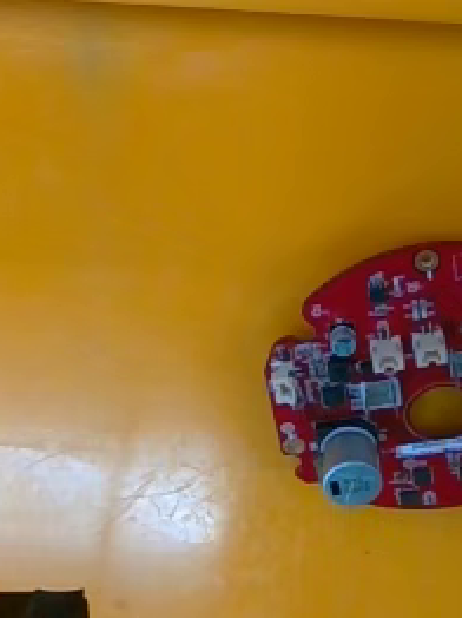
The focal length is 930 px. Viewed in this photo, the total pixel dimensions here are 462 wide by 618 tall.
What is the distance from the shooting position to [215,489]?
28.3cm

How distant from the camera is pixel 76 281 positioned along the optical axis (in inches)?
10.05

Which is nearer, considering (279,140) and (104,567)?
(279,140)

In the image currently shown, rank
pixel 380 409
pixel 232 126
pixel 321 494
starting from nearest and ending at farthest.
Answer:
1. pixel 232 126
2. pixel 380 409
3. pixel 321 494

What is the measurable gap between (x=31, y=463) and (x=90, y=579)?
1.74 inches

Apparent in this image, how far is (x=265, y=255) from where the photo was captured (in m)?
0.248

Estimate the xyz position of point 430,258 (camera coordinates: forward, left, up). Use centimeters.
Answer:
(23.5, -5.1, 1.3)

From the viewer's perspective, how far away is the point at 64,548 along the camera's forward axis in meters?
0.296

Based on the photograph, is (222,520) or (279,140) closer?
(279,140)

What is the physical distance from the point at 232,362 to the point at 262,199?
0.161 ft

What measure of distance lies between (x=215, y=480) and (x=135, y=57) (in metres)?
0.126

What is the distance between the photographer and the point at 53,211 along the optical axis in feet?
0.809

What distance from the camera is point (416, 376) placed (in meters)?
0.250

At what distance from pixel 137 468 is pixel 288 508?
46 millimetres

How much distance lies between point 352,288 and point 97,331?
0.236 feet

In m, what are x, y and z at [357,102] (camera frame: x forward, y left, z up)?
(0.228, -0.032, 0.052)

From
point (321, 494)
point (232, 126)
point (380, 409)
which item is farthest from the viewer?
point (321, 494)

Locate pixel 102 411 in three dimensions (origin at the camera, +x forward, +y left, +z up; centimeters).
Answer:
(27.3, 3.6, -2.8)

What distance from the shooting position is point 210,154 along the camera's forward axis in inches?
9.31

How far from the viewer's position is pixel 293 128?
0.232 metres

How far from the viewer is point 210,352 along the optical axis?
0.862ft

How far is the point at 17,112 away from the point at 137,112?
0.100ft
